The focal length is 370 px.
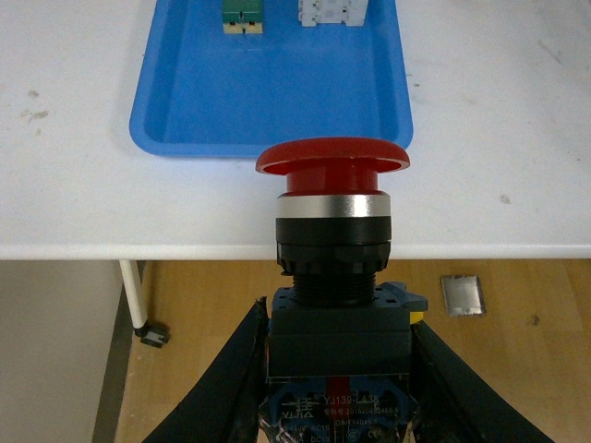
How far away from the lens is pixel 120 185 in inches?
13.67

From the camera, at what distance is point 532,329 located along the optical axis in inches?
41.10

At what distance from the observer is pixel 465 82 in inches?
16.03

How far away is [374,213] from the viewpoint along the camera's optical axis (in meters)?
0.083

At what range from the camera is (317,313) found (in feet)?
0.266

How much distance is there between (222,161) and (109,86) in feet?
0.518

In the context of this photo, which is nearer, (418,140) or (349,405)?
(349,405)

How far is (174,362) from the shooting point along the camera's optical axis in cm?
100.1

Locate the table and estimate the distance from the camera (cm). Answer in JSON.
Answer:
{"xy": [479, 139], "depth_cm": 37.9}

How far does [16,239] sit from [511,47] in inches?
22.09

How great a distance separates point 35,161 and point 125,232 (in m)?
0.125

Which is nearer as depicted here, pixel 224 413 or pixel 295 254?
pixel 224 413

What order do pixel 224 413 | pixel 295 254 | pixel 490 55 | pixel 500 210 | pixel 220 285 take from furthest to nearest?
pixel 220 285 → pixel 490 55 → pixel 500 210 → pixel 295 254 → pixel 224 413

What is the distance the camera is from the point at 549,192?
0.358 metres

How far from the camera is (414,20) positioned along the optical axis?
44.0 cm

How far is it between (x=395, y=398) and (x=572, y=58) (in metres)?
0.515

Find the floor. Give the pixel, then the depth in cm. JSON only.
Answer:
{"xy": [517, 369], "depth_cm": 100.7}

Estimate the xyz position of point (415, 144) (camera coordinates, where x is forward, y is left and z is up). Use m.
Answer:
(0.373, -0.122, 0.084)

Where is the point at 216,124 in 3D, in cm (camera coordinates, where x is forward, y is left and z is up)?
(37.5, 8.0, 10.5)

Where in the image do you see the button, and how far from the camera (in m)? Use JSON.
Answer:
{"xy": [335, 221], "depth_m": 0.081}
